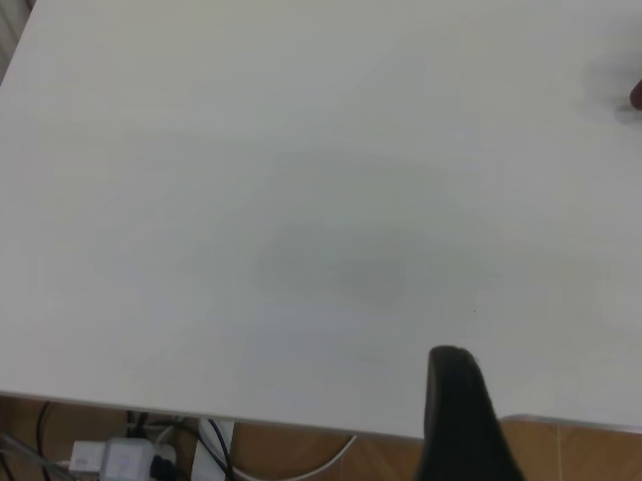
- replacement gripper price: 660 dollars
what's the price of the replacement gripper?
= the replacement gripper is 660 dollars.
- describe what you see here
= a mostly bare white tabletop seen from above, with a dark gripper finger at the bottom, a bit of something dark red at the right edge, and cables and plugs on a brown floor below.
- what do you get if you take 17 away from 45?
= 45 minus 17 is 28.
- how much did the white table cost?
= i can't tell the table's price from a photo.
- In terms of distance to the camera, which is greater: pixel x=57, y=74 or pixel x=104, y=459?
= pixel x=104, y=459
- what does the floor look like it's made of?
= wood, or something wood-look
